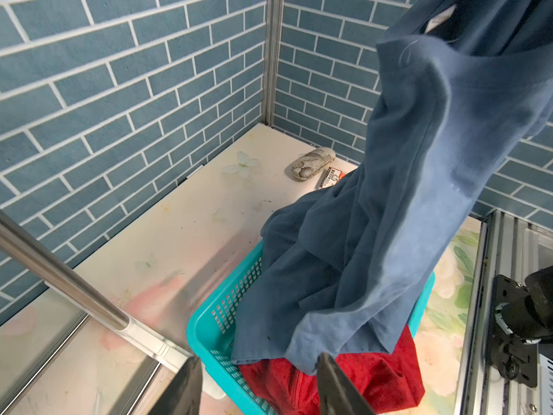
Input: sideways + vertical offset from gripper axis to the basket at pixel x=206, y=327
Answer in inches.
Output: The in-plane displacement from the gripper axis to the basket at pixel x=206, y=327 amounts to 3.1 inches to the left and 7.9 inches down.
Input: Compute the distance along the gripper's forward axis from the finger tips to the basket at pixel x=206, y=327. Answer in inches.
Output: Approximately 7.4 inches.
